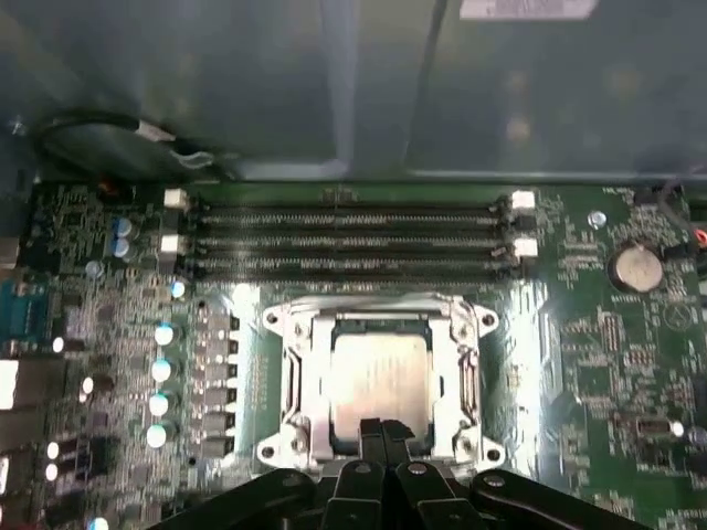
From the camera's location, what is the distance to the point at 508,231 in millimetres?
188

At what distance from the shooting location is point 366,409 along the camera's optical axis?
0.179m

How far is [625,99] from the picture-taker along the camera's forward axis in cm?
13.7

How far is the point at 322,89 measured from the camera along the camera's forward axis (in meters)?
0.137

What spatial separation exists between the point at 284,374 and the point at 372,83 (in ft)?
0.391

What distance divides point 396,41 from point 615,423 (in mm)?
176

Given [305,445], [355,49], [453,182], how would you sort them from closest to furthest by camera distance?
[355,49] < [305,445] < [453,182]

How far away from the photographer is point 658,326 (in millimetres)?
192

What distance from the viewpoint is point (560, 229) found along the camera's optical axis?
0.199m

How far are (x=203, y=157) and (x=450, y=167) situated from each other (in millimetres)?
105

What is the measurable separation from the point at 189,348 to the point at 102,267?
2.17 inches

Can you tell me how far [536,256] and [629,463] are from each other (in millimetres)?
96

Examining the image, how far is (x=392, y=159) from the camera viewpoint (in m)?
0.184

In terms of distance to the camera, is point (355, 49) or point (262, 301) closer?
point (355, 49)

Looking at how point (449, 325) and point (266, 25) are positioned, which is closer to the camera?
point (266, 25)

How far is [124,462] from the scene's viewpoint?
7.22 inches

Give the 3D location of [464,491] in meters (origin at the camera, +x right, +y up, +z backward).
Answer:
(0.028, -0.055, -0.109)

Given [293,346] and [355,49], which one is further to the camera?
[293,346]

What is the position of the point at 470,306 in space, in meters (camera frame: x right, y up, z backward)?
(0.051, -0.016, -0.189)

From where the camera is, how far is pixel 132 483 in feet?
0.597

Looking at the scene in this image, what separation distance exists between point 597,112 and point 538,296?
81 millimetres

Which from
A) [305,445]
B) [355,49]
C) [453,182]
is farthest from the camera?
[453,182]

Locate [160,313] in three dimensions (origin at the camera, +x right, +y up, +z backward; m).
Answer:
(-0.084, -0.019, -0.194)
